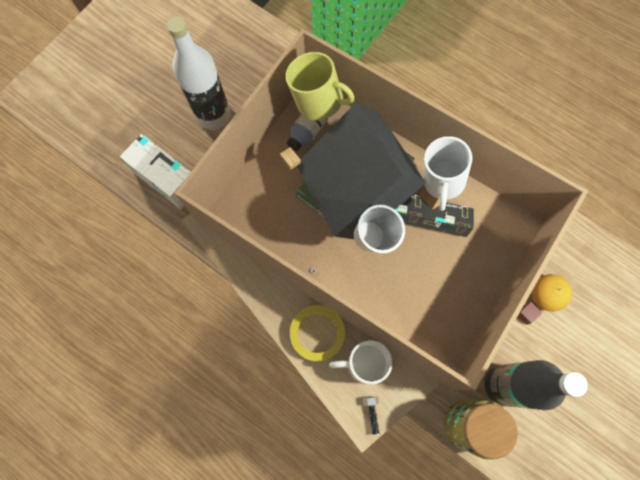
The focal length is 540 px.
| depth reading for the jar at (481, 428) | 0.851 meters |
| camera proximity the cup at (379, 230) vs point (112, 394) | The cup at (379, 230) |
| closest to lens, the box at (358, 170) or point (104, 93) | The box at (358, 170) |
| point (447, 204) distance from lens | 1.057 meters |
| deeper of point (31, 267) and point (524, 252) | Point (31, 267) |
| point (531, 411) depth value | 1.002 meters |
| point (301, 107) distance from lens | 1.010 meters |
